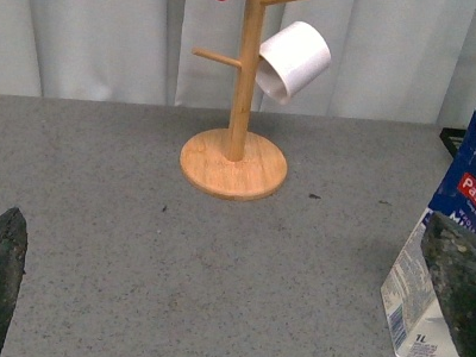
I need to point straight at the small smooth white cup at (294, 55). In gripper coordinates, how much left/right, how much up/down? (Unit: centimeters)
Right by 11.4cm, down by 10.6cm
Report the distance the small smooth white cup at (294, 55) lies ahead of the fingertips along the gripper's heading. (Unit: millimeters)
396mm
